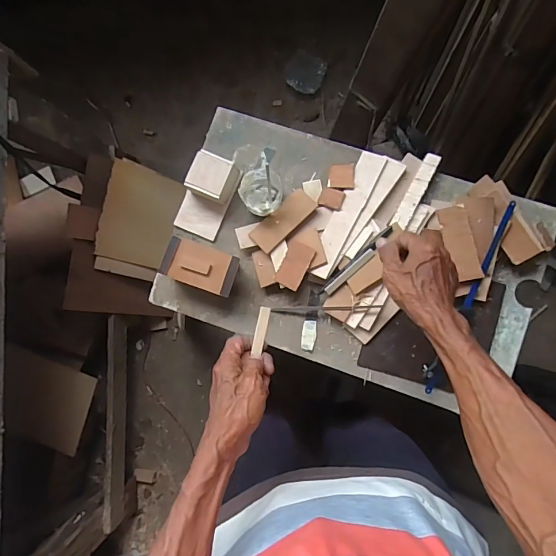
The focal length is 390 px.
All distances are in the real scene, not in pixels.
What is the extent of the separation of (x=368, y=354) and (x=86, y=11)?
136.6 cm

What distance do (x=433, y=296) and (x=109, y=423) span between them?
94.6 cm

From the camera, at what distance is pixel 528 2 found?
2.149 ft

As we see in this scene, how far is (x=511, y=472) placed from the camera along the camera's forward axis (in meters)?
0.31

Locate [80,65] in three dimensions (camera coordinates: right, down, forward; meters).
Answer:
(-0.641, -0.690, 1.273)

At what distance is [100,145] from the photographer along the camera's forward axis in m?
1.05

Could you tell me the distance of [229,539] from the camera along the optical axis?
0.42 m

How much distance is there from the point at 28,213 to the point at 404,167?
45.94 inches

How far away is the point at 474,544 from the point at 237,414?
0.29 metres

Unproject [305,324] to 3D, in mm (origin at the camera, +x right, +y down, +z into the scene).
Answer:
(44, 74, 622)

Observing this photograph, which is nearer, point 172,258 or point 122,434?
point 172,258

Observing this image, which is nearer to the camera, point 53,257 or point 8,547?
point 8,547

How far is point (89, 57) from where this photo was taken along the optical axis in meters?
1.27

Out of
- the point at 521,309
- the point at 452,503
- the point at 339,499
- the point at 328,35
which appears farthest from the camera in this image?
the point at 328,35

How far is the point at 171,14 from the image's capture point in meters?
1.20

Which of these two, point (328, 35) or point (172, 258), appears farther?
point (328, 35)

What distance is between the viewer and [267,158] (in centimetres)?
64.4

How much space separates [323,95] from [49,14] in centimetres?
89.5

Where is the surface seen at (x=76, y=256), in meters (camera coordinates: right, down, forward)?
(-0.495, -0.053, 0.964)

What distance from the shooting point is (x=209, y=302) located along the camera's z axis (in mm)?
633

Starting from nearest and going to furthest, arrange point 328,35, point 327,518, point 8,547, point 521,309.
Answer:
point 327,518 < point 521,309 < point 8,547 < point 328,35

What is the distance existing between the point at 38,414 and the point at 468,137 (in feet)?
4.21

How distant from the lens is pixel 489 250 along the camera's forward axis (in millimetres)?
570
